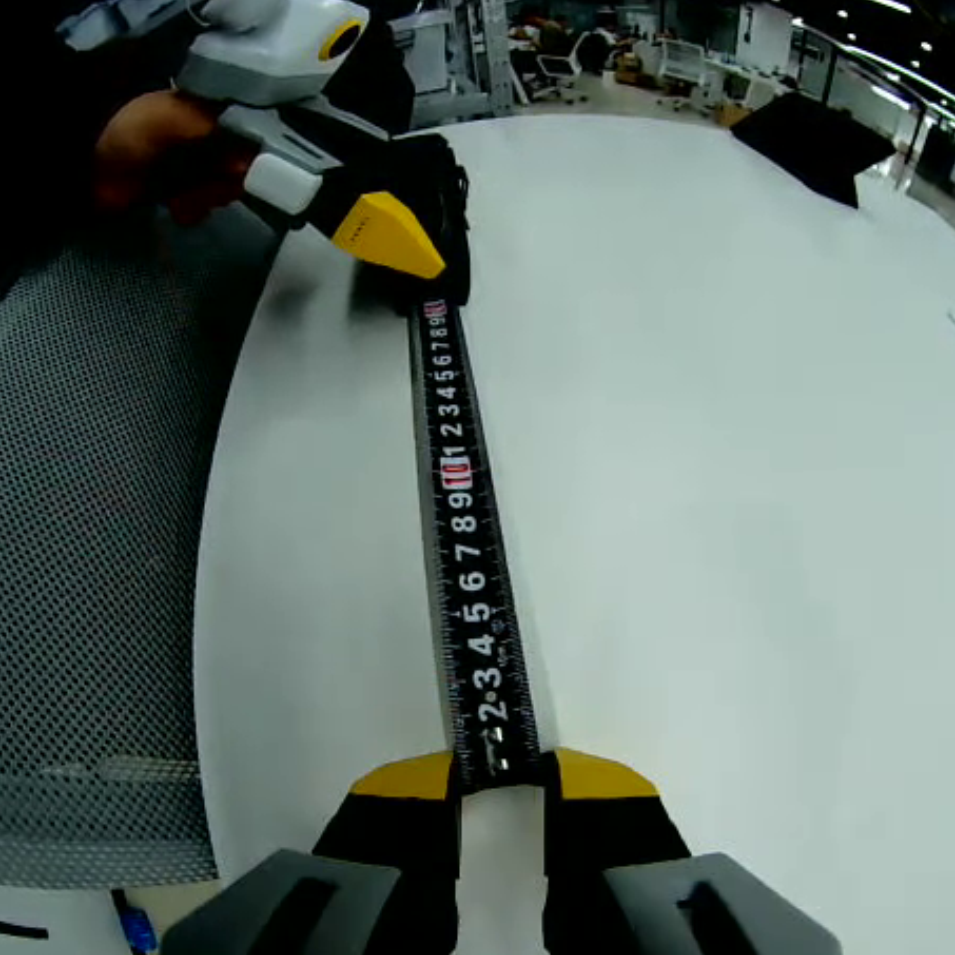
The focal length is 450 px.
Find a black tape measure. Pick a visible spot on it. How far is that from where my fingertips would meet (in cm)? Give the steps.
Where the fingertips would meet: at (517, 734), depth ≈ 12.5 cm
Black tape measure: at (479, 644), depth ≈ 11.8 cm
Ahead = object depth - fingertip depth = 11.8 - 12.5 = -0.7 cm
Right of the fingertips ≈ -1.1 cm
Down from the fingertips ≈ -3.1 cm
Distance = √(ahead² + right² + down²) = √((-0.7)² + (-1.1)² + (-3.1)²) = 3.4 cm
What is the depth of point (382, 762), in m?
0.125
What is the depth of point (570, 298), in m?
0.204
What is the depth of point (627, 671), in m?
0.133
